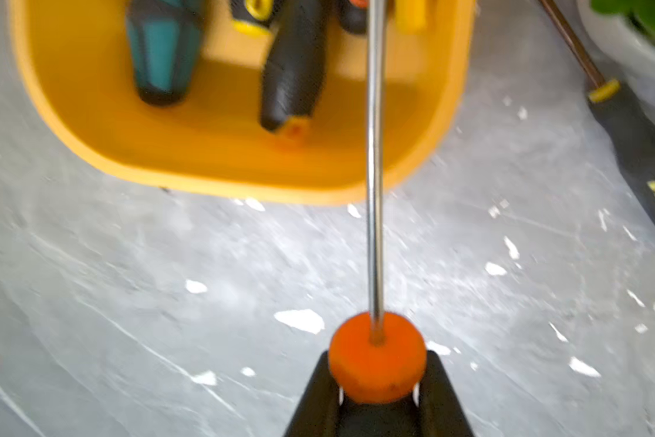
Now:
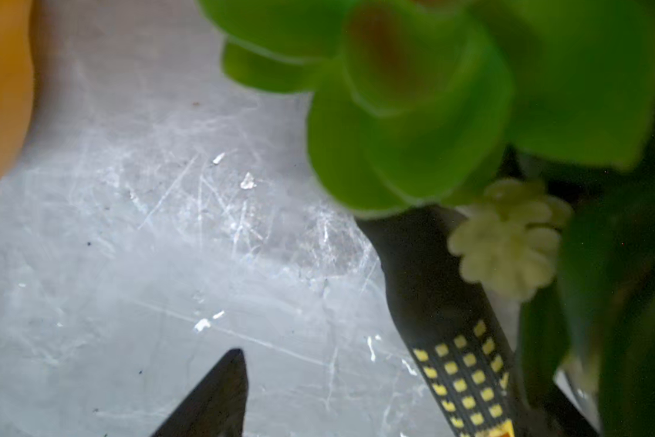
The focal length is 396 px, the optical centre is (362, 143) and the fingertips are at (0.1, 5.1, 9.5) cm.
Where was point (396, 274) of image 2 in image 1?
[626, 140]
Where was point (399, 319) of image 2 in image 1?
[631, 168]
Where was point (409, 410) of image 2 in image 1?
[633, 270]
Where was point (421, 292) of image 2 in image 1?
[648, 143]
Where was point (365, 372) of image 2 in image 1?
[600, 239]
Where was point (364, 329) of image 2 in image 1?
[597, 206]
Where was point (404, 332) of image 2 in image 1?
[636, 178]
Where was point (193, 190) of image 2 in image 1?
[490, 122]
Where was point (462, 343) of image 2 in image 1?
out of view
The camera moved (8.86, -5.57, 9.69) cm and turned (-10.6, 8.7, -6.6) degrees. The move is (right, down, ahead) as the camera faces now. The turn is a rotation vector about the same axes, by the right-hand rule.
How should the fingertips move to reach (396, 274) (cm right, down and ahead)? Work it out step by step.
Match in image 1: (626, 140)
Lens distortion: small
Corrected for the turn = (626, 140) rotated by (10.6, -8.7, 6.6) degrees = (552, 94)
Shift in y = 94 − 274 = -180 px
Pixels from centre = 94 − 143 = -49 px
Depth = (focal length × move down − pixels from centre × move ahead) ÷ shift = (396 × (-5.57) − (-49) × 9.69) ÷ (-180) = (-2205.72 − (-474.81)) ÷ (-180) = -1730.91 ÷ (-180) = 9.6 cm
Right of the camera ≈ 0.8 cm
Down from the camera ≈ 3.0 cm
Offset = (right, down, depth) − fingertips = (0.8, 3.0, 9.6) − (0.1, 5.1, 9.5) = (0.7, -2.1, 0.1) cm
Would closing now pinch that exact spot? maybe
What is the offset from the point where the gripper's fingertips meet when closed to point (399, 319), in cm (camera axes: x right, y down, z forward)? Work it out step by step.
Match in image 1: (631, 168)
Lens distortion: small
Corrected for the turn = (631, 168) rotated by (10.6, -8.7, 6.6) degrees = (550, 120)
Shift in y = 120 − 319 = -199 px
Pixels from centre = 120 − 143 = -23 px
Depth = (focal length × move down − pixels from centre × move ahead) ÷ shift = (396 × (-5.57) − (-23) × 9.69) ÷ (-199) = (-2205.72 − (-222.87)) ÷ (-199) = -1982.85 ÷ (-199) = 10.0 cm
Right of the camera ≈ 0.9 cm
Down from the camera ≈ 4.1 cm
Offset = (right, down, depth) − fingertips = (0.9, 4.1, 10.0) − (0.1, 5.1, 9.5) = (0.8, -1.0, 0.5) cm
Would closing now pinch that exact spot? maybe
